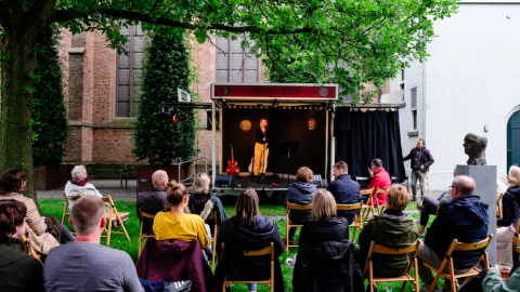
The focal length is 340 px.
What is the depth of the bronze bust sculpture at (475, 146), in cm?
370.5
